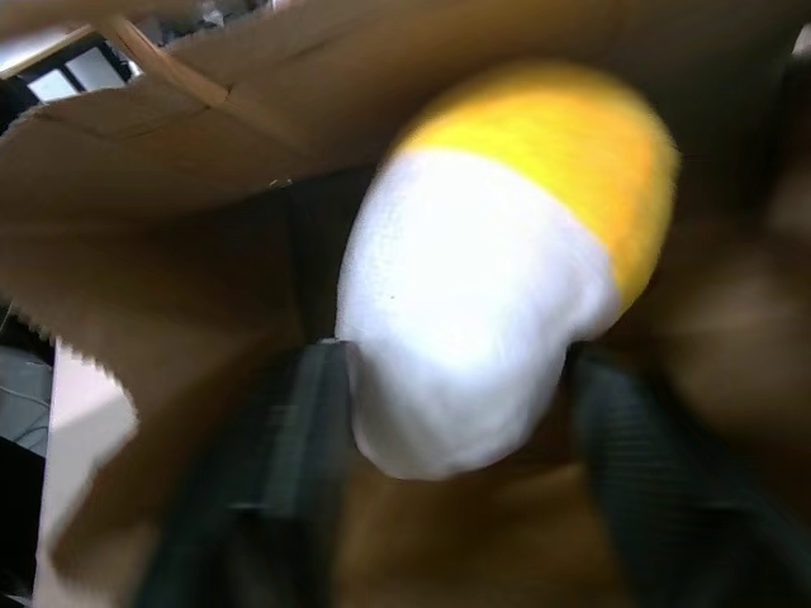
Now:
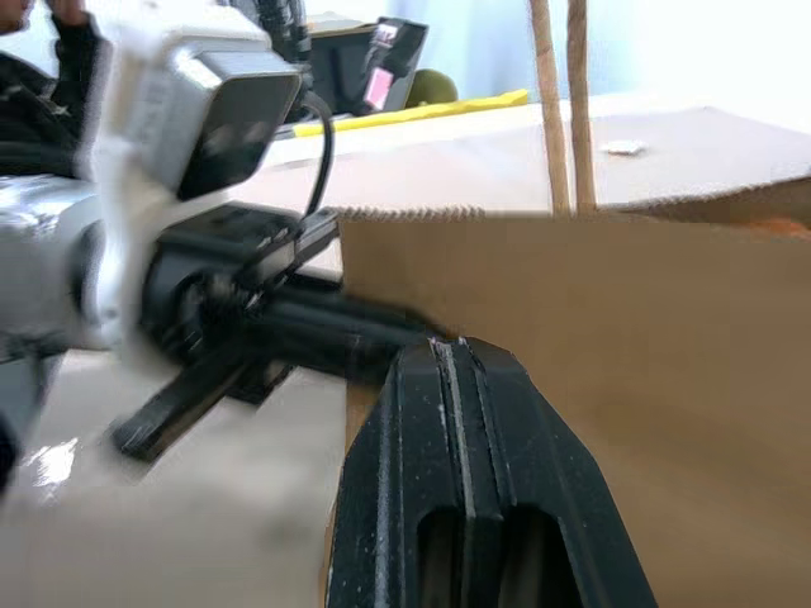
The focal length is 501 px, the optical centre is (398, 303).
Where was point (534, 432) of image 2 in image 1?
on the gripper
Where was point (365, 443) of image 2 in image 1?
on the gripper
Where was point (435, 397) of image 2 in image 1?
on the gripper
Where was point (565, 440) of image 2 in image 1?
on the gripper
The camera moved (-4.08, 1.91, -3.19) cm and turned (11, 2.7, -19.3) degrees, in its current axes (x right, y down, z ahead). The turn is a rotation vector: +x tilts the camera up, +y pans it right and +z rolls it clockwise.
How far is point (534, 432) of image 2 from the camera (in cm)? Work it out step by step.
In image 1: it moves with the camera, so can't triangulate
Depth by eye ≈ 6.6 cm
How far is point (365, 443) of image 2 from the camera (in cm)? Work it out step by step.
In image 1: it moves with the camera, so can't triangulate
Depth by eye ≈ 6.6 cm
